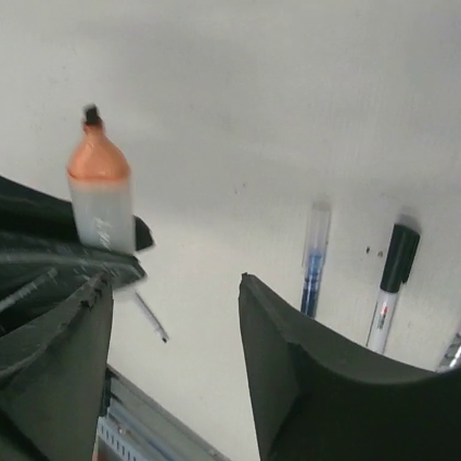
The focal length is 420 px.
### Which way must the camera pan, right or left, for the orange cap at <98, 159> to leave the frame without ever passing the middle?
right

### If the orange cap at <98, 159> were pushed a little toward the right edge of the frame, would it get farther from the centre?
no

